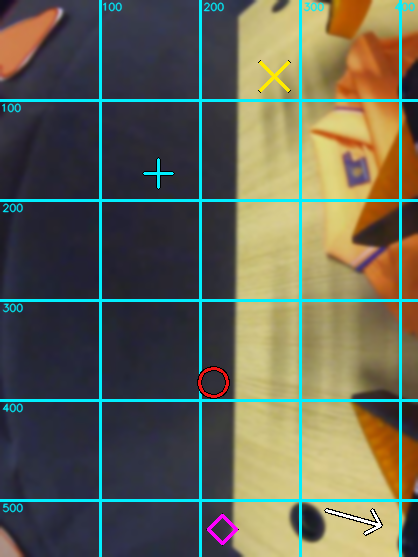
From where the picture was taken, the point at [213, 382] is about 34 cm away.
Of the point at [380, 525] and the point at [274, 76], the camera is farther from the point at [274, 76].
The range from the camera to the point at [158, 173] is 32 cm.
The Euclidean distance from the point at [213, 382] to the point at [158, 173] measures 27 cm.
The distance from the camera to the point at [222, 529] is 31 cm.
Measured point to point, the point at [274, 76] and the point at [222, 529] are 72 cm apart.
